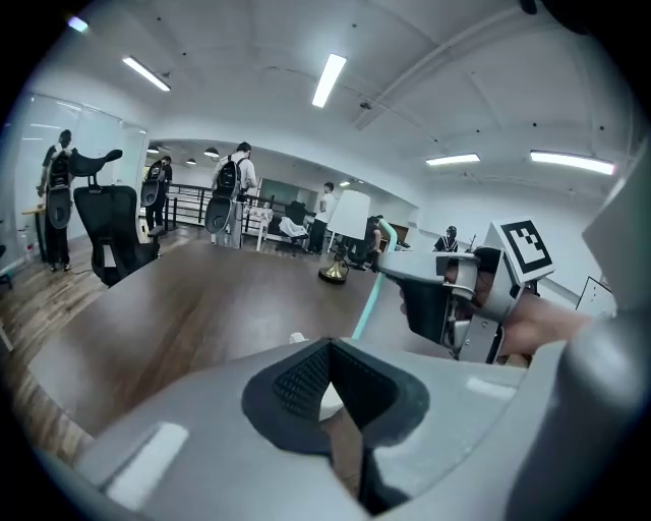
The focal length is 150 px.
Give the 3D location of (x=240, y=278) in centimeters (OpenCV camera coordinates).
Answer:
(-28.0, 5.1, 45.9)

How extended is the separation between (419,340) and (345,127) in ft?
13.869

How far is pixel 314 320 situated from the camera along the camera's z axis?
38.2 centimetres

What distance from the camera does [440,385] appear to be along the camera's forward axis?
0.040m

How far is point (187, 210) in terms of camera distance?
2772mm

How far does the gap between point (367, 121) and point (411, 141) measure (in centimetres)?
112.5

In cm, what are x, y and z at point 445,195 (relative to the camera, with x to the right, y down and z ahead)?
(327.9, -185.9, 346.9)

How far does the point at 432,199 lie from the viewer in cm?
382.6

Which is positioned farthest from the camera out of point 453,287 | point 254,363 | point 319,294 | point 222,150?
point 222,150

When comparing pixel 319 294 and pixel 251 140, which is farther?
pixel 251 140

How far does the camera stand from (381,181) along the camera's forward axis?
3641mm

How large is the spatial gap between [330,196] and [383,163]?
1890 mm

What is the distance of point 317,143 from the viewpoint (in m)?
2.997

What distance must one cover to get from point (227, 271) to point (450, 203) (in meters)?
4.916

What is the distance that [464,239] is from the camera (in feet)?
9.703

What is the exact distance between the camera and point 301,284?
545 millimetres

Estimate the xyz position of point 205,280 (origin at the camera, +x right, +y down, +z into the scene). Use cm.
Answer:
(-35.6, 5.2, 38.2)

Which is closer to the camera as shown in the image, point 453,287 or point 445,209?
point 453,287

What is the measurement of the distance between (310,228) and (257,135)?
244.9 cm

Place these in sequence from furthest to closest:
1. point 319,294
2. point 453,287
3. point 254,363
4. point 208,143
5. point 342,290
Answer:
1. point 208,143
2. point 342,290
3. point 319,294
4. point 453,287
5. point 254,363

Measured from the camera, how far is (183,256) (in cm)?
44.6

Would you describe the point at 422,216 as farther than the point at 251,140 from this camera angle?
Yes

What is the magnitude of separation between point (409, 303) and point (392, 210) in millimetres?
5015
